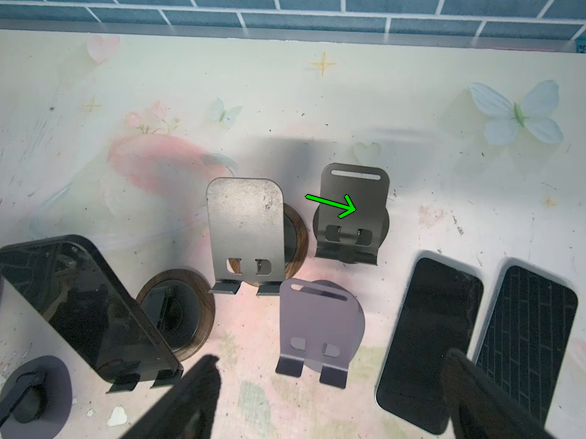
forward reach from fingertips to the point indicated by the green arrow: 15 cm
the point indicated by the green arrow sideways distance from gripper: right: 3 cm
